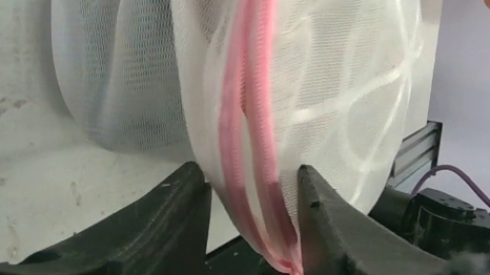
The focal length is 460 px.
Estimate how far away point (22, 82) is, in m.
0.195
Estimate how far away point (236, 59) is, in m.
0.121
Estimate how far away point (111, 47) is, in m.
0.172
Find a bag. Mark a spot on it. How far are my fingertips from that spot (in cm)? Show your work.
Where the fingertips would meet: pixel (250, 172), depth ≈ 14.9 cm
Bag: pixel (239, 44), depth ≈ 12.0 cm
Forward = object depth - fingertip depth = 12.0 - 14.9 = -2.9 cm
Right of the fingertips ≈ -0.2 cm
Down from the fingertips ≈ -3.7 cm
Straight-line distance = √(forward² + right² + down²) = √((-2.9)² + (-0.2)² + (-3.7)²) = 4.7 cm
